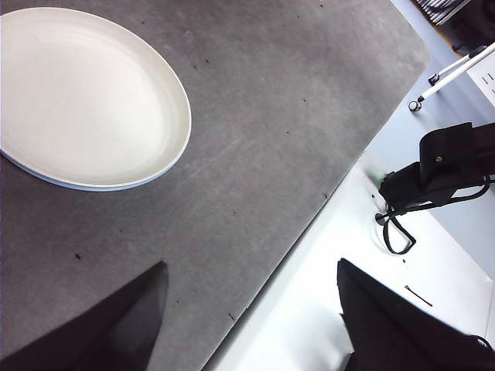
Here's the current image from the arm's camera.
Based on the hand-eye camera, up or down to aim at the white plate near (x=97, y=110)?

Up.

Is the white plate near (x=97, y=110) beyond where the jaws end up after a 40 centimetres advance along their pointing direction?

No.

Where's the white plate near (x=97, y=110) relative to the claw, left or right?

Left.

